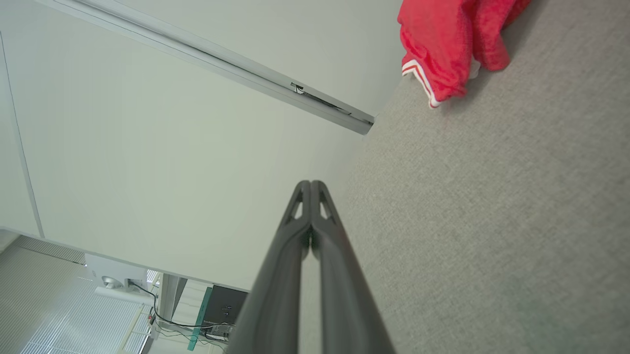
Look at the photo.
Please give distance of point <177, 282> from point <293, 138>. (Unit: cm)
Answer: Approx. 113.9 cm.
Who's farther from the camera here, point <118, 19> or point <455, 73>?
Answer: Point <118, 19>.
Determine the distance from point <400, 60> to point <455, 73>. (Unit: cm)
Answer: Approx. 50.1 cm.
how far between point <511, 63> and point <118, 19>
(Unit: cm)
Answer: Approx. 80.1 cm.
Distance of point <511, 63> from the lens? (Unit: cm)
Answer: Approx. 18.8 cm.
